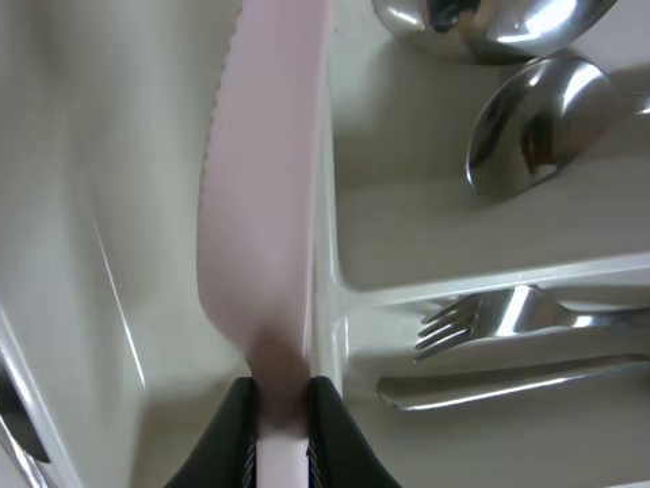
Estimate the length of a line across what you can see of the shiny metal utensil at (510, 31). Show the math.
True size ≈ 6.0 cm
Edge pixels: (392, 31), (584, 31)
Size in pixels = 584 - 392 = 192 px
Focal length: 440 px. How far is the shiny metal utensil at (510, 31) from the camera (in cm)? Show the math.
Distance from the camera = focal length * true size / size in pixels = 440 * 6.0 / 192 = 13.8 cm
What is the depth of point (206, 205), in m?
0.09
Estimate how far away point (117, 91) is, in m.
0.14
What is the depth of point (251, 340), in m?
0.10
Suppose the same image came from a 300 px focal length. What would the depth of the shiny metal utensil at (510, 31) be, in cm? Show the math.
Distance from the camera = focal length * true size / size in pixels = 300 * 6.0 / 192 = 9.4 cm
